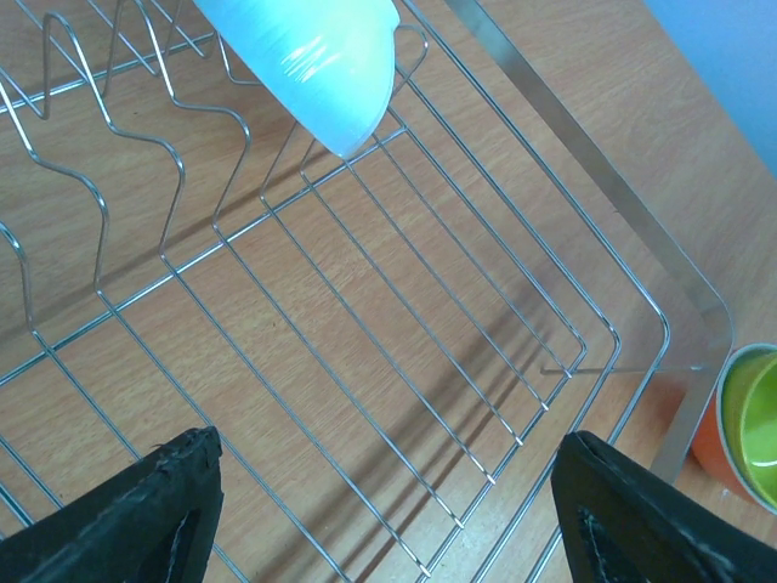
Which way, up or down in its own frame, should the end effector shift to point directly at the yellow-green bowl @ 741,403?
Down.
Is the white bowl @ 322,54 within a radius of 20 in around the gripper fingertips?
Yes.
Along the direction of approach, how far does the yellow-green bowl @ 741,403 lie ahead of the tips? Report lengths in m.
0.172 m.
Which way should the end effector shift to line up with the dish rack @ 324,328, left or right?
Left.
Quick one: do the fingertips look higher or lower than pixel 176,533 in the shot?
Higher.
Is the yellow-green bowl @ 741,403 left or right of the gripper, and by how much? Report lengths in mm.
Right 225 mm.
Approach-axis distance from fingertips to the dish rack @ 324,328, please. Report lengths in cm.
16.8 cm.
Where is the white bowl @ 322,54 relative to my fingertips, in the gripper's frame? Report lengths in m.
Left 0.029 m, up 0.074 m, forward 0.147 m.
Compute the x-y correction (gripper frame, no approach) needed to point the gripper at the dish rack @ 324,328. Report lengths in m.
Left 0.038 m, down 0.071 m.
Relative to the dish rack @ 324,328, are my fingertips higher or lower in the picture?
Lower.
